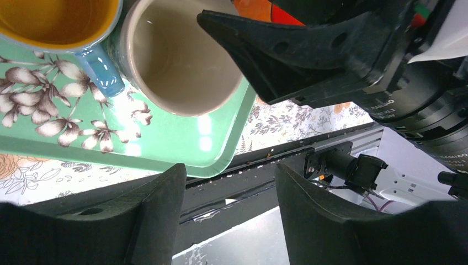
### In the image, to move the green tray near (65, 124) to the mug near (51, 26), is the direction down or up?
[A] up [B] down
[A] up

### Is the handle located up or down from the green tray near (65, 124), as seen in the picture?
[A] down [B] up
[B] up

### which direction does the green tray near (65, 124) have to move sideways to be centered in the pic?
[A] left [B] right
[B] right

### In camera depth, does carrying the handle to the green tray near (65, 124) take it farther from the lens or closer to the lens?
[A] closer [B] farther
[B] farther

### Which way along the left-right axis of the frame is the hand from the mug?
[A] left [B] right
[B] right

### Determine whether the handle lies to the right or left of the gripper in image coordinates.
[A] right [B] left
[B] left

